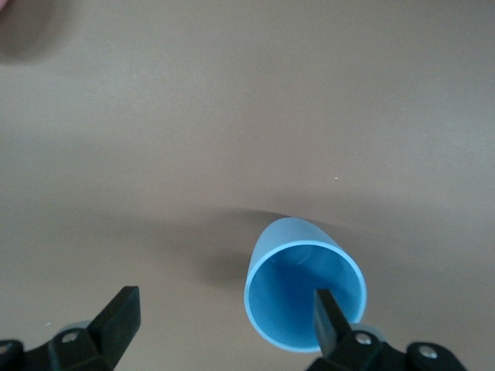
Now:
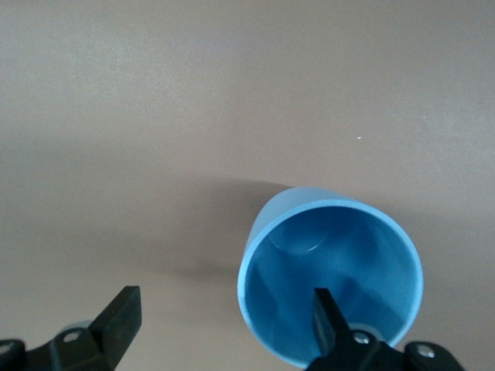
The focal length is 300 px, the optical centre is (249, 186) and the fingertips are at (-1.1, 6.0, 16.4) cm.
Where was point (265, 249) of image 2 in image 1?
[265, 265]
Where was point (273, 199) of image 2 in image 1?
[271, 226]
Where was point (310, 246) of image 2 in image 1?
[299, 259]
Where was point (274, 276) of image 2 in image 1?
[270, 284]
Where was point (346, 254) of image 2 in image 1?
[327, 265]
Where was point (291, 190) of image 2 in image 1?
[286, 220]
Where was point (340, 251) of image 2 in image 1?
[322, 263]
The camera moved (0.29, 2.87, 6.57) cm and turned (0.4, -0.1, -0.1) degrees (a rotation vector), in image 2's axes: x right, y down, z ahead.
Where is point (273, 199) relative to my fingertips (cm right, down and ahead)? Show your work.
Same point in image 1: (271, 226)
Lens distortion: small
Without the rotation = (271, 226) rotated by (-0.4, 0.1, 0.1) degrees = (271, 228)
Parallax in y = 228 - 199 = 29 px
Pixels from centre = 228 - 186 = 42 px
Depth = (focal length * move down - pixels from centre * move ahead) / parallax = (300 * 2.87 - 42 * 6.57) / 29 = (861 - 275.94) / 29 = 585.06 / 29 = 20.2 cm
Right of the camera = (x - centre x) * depth / focal length = (273 - 249) * 20.2 / 300 = 1.6 cm
Down from the camera = (y - centre y) * depth / focal length = (199 - 186) * 20.2 / 300 = 0.9 cm
Offset = (right, down, depth) - fingertips = (1.6, 0.9, 20.2) - (-1.1, 6.0, 16.4) = (2.7, -5.1, 3.8) cm
If I closed now, would that point be between the fingertips? no
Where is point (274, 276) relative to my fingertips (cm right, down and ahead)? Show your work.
Same point in image 1: (270, 284)
Lens distortion: small
Without the rotation = (270, 284) rotated by (-0.4, 0.1, 0.1) degrees = (270, 286)
Parallax in y = 286 - 276 = 10 px
Pixels from centre = 286 - 186 = 100 px
Depth = (focal length * move down - pixels from centre * move ahead) / parallax = (300 * 2.87 - 100 * 6.57) / 10 = (861 - 657) / 10 = 204 / 10 = 20.4 cm
Right of the camera = (x - centre x) * depth / focal length = (274 - 249) * 20.4 / 300 = 1.7 cm
Down from the camera = (y - centre y) * depth / focal length = (276 - 186) * 20.4 / 300 = 6.1 cm
Offset = (right, down, depth) - fingertips = (1.7, 6.1, 20.4) - (-1.1, 6.0, 16.4) = (2.8, 0.1, 4.0) cm
If I closed now, would that point be between the fingertips? no
